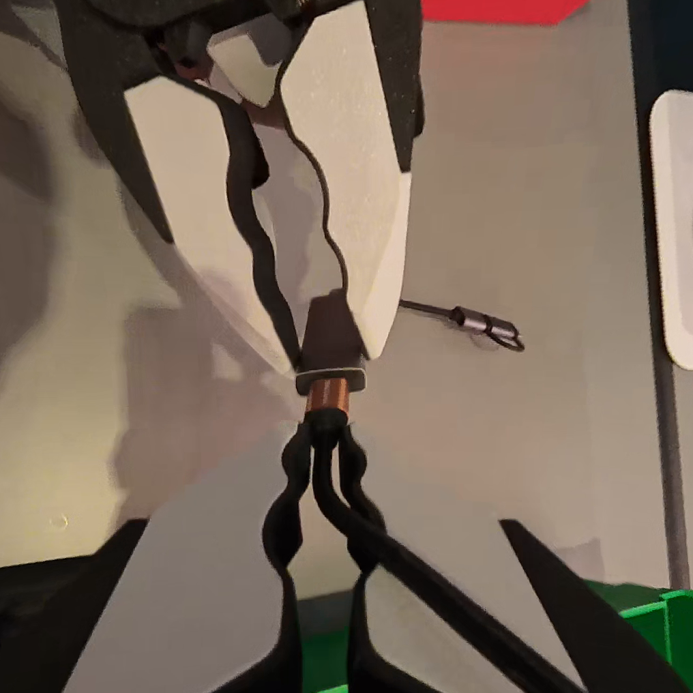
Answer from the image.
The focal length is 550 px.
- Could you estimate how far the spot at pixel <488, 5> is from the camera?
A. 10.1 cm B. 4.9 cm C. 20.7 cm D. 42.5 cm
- D.
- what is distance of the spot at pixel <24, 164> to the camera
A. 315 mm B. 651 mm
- A.
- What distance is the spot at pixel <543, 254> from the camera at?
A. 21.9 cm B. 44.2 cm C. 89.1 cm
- B.
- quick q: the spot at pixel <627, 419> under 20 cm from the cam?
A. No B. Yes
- A.
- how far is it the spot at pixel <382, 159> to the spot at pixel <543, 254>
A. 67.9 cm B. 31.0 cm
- B.
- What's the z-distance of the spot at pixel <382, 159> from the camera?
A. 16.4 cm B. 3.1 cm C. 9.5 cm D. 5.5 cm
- A.
